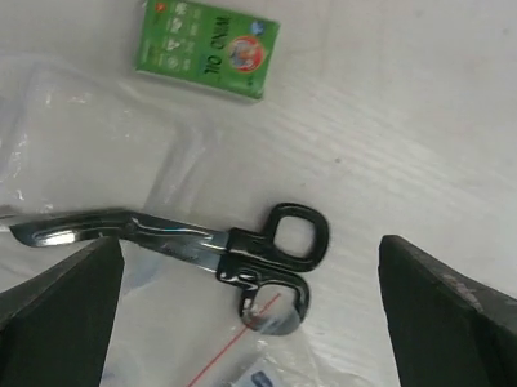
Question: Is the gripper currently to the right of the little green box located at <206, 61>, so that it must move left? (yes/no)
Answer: Yes

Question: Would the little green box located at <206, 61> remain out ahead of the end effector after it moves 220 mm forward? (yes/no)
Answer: No

